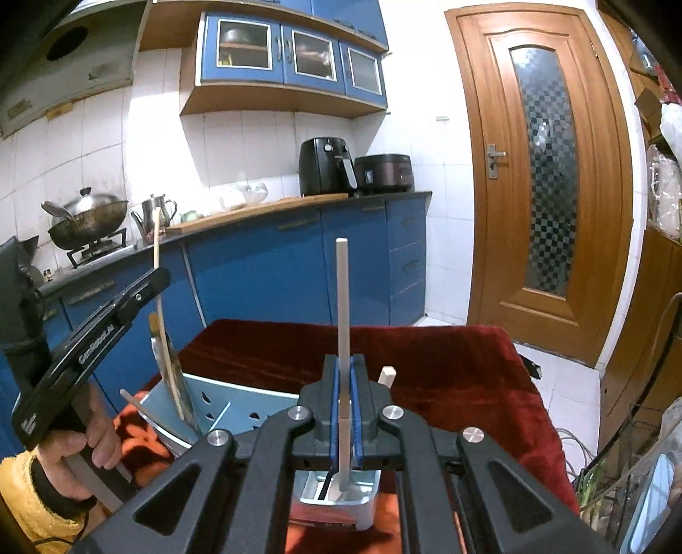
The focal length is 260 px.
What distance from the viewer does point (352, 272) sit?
1054 millimetres

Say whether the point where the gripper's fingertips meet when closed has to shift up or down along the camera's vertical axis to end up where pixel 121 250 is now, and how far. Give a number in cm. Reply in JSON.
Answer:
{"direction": "up", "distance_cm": 15.1}

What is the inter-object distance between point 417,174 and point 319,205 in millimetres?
801

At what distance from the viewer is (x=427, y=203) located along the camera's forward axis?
4.456ft

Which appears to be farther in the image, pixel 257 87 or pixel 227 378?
pixel 257 87

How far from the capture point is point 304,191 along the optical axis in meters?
1.166

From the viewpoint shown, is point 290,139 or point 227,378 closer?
point 227,378

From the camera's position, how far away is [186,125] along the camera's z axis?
82.3 centimetres

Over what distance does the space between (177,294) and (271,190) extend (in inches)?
32.83

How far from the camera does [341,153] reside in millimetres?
1059

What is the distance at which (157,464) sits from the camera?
198 mm

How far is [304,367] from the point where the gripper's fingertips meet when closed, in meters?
0.253

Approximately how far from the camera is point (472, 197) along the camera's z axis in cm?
116.2

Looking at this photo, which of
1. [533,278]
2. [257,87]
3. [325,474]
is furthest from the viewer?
[533,278]

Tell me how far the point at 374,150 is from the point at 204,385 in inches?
64.46

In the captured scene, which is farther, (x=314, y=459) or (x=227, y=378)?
(x=227, y=378)

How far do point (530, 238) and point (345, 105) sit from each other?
1.185m

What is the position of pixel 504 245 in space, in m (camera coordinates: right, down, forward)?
(0.827, -0.256, 1.131)

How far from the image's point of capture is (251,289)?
2.477 feet

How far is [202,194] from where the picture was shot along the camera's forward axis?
3.238 ft

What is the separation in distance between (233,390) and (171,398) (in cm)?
7.4

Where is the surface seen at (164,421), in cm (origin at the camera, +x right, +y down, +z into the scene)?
(-16.1, 11.4, 17.7)

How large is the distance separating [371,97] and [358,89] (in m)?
0.112

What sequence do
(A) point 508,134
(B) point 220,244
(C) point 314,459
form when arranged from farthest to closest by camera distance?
(A) point 508,134 → (B) point 220,244 → (C) point 314,459

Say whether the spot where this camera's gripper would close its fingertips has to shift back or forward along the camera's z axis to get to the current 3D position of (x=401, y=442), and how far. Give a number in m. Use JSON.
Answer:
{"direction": "back", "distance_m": 0.064}

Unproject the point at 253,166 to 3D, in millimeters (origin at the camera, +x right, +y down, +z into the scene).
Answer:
(-433, -637, 1122)

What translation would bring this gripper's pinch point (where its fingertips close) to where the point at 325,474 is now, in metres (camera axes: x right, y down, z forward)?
(-0.016, 0.135, 0.081)
